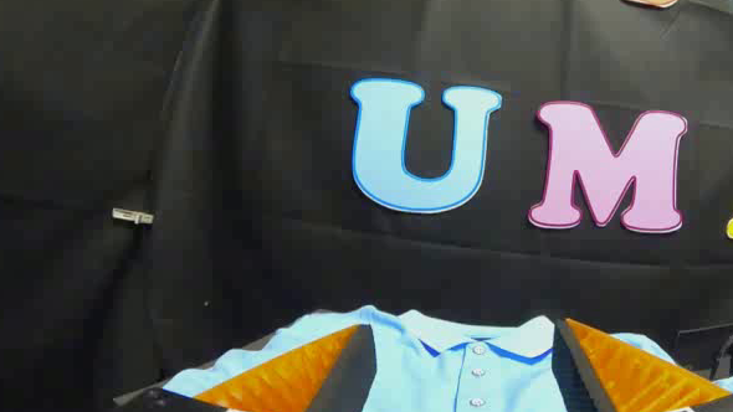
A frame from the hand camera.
Operator: Depth reading at the point at (280, 49) (mm)?
Robot: 946
Operator: depth from camera for the point at (237, 267)
Report lengths in mm.
Robot: 968
Operator: Give me the depth of the point at (204, 200). Report lengths in mm.
Robot: 985
Operator: Guess how far the point at (521, 154) is from the lens. Report lengths in mm.
Robot: 829
Operator: Give me the depth of the point at (437, 113). Report lengths in mm.
Robot: 867
Operator: Tell me how far into the scene the point at (695, 113) sits, measured from the camera. Report lengths in mm.
Robot: 734
Operator: Could you estimate how far the point at (126, 188) is from the camera (mm)?
Robot: 911
